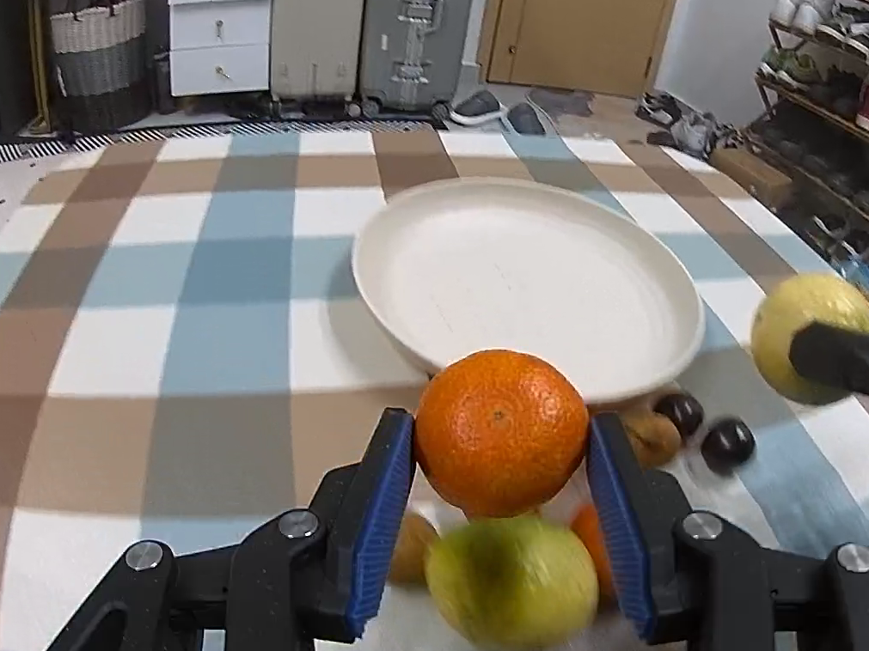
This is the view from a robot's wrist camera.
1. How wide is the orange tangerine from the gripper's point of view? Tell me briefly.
Around 1.6 inches, I'd say.
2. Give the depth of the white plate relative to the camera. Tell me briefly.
I'd estimate 14.4 inches.
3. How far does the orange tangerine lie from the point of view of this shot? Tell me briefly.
4.3 inches.
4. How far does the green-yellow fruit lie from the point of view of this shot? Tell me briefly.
5.6 inches.
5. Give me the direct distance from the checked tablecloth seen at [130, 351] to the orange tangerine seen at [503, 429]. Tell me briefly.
Around 9.7 inches, point to point.
